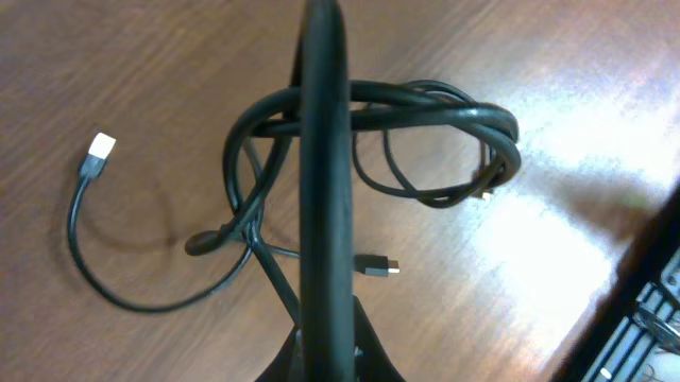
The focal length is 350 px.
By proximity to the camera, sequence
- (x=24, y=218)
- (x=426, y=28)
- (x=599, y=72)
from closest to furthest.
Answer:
(x=24, y=218)
(x=426, y=28)
(x=599, y=72)

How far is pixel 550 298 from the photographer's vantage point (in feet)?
1.202

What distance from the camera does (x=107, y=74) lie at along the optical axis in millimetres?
269

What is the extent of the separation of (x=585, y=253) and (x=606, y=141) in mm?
126

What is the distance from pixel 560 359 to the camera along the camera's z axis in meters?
0.371

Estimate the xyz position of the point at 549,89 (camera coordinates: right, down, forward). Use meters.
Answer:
(0.221, -0.108, 0.362)

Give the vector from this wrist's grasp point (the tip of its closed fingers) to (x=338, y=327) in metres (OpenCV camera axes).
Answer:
(0.001, -0.012, -0.040)

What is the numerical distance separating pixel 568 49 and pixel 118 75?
0.437m

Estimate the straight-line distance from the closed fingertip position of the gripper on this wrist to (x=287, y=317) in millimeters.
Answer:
226

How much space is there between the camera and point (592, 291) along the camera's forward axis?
1.245 ft

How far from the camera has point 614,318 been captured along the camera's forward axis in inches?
14.70

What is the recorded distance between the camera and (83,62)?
0.265 m

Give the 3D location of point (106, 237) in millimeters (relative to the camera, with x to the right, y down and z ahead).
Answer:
(-185, 36, 270)

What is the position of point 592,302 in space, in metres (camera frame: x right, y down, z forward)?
(0.280, 0.124, 0.380)

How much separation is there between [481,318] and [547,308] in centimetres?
8.1

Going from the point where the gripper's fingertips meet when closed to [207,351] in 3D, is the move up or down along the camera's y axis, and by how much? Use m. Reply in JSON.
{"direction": "down", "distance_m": 0.101}

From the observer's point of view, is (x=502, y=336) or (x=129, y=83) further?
(x=502, y=336)

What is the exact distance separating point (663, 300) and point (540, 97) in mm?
265

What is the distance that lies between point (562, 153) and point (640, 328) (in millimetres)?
208

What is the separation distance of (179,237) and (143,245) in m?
0.027

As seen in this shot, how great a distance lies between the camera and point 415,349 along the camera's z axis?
33.1 cm

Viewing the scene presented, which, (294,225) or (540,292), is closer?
(294,225)

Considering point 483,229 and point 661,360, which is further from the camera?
point 661,360

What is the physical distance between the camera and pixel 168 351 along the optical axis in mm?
281

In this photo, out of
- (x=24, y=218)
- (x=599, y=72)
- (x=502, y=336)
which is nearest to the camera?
(x=24, y=218)

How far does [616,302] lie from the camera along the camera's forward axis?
0.384m

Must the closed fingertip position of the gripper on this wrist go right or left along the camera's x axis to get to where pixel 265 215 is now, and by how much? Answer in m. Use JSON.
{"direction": "left", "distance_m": 0.064}
